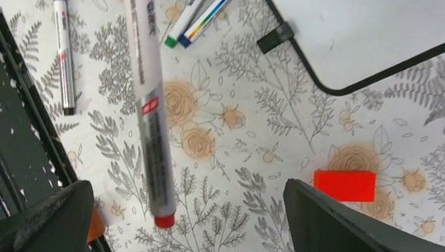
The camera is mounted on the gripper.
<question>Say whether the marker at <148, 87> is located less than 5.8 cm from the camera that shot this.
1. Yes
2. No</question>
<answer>2. No</answer>
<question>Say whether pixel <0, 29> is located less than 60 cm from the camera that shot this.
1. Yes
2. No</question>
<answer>1. Yes</answer>
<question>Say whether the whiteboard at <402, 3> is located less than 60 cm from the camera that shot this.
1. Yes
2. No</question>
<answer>1. Yes</answer>
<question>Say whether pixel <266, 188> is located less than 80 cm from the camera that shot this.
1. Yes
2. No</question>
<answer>1. Yes</answer>
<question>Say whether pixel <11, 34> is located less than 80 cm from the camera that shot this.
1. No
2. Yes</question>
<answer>2. Yes</answer>
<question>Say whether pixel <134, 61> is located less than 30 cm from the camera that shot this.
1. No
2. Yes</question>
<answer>2. Yes</answer>
